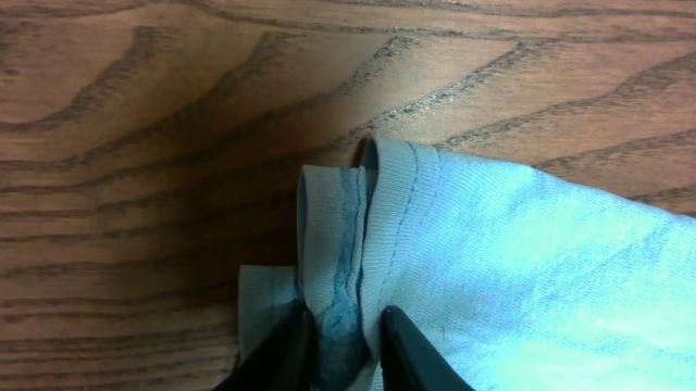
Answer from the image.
[INFO] the cloth seen at (535,269) lateral side: Right.
[INFO] fingertip plane to the cloth seen at (535,269): 0.008 meters.
[INFO] up-down alignment to the cloth seen at (535,269), tool frame: Up by 0.011 meters.
